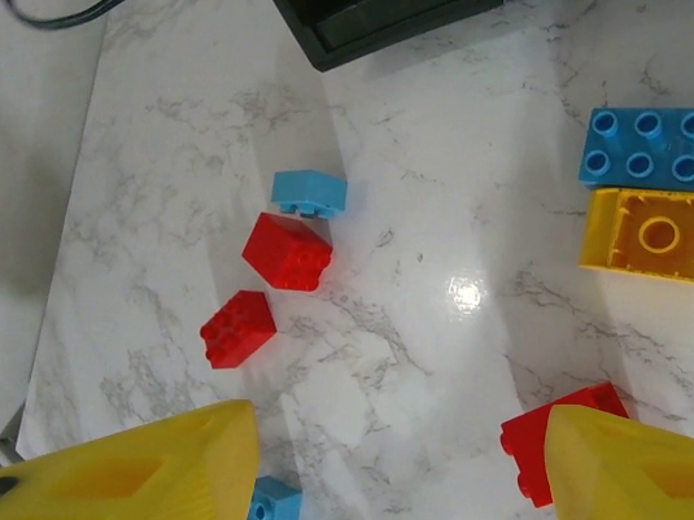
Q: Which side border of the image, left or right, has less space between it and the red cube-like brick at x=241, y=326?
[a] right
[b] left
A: b
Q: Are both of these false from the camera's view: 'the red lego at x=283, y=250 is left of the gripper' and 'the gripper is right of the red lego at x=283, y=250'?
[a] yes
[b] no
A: b
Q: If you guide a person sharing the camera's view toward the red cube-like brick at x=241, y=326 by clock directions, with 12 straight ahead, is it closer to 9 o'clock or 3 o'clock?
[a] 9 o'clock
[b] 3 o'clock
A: a
